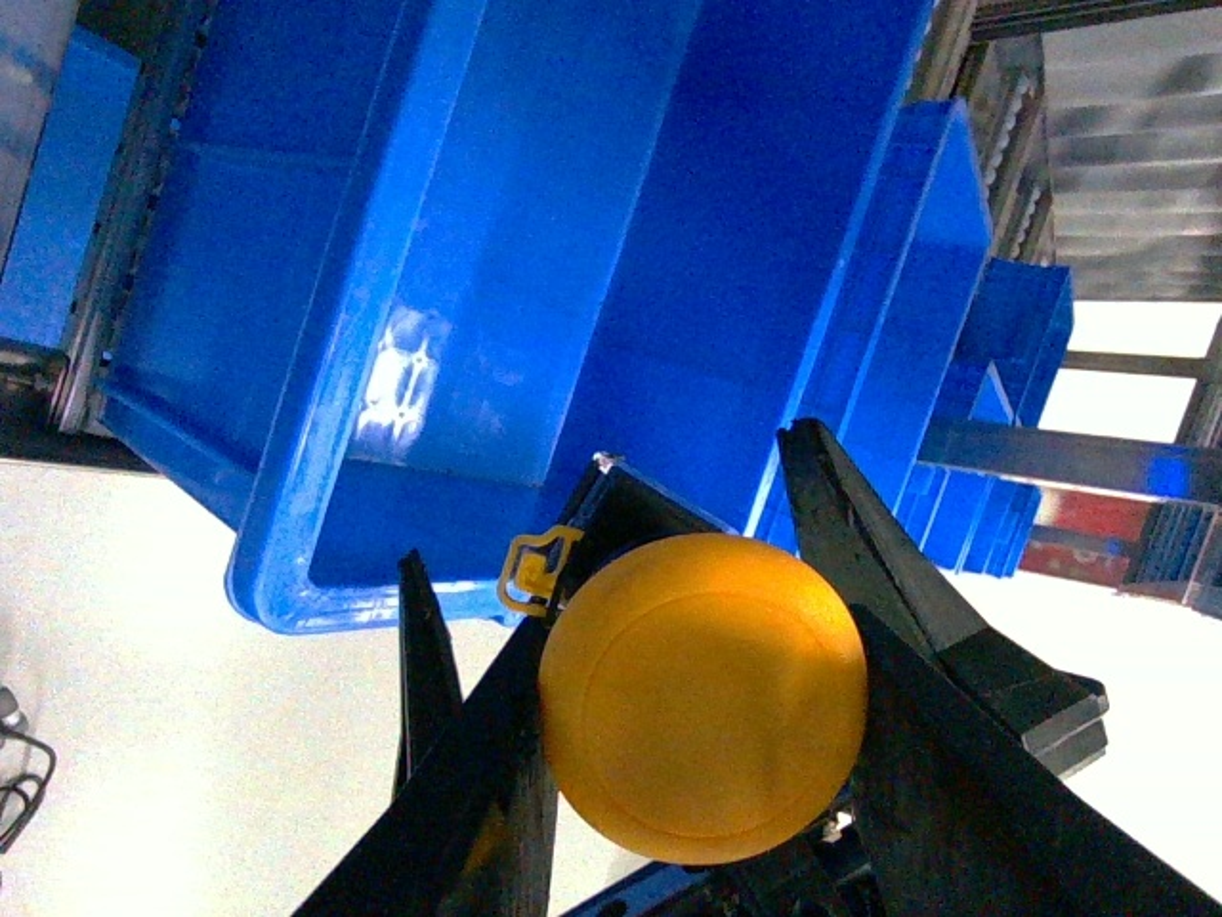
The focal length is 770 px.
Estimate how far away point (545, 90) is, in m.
0.464
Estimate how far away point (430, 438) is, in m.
0.466
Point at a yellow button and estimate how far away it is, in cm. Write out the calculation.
Location: (703, 690)
Edge pixels: (703, 533), (703, 864)
Size in the image = 864 − 533 = 331 px
True size ≈ 3.5 cm
Depth = focal length × true size ÷ size in the image = 770 × 3.5 ÷ 331 = 8.1 cm
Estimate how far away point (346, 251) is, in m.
0.202
